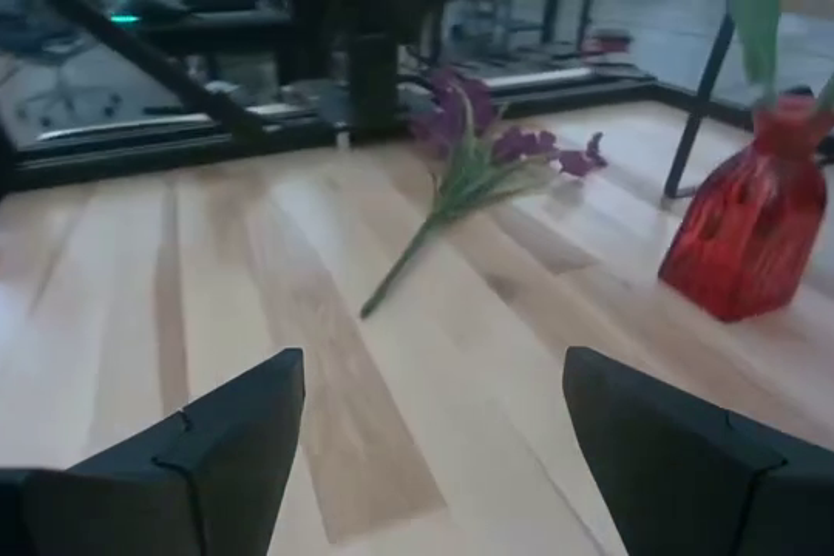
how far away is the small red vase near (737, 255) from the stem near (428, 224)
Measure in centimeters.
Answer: 18.8 cm
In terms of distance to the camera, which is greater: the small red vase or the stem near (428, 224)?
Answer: the stem
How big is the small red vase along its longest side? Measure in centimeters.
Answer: 11.2 cm
